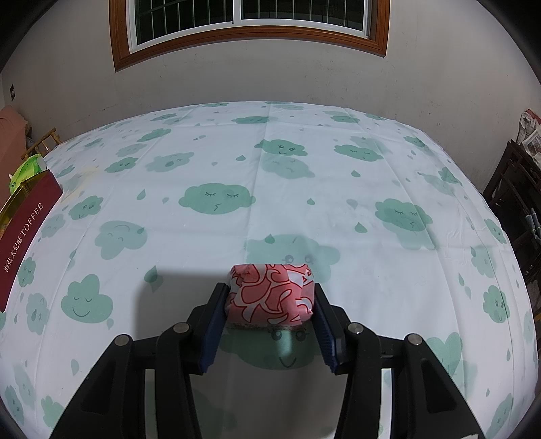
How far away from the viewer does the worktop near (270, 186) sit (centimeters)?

Estimated at 19.6 cm.

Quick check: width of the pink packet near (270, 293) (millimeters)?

Around 43 mm across.

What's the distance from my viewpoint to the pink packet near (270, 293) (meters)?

It's 0.100 m away.

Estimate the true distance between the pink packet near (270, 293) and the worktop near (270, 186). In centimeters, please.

approx 12.2 cm

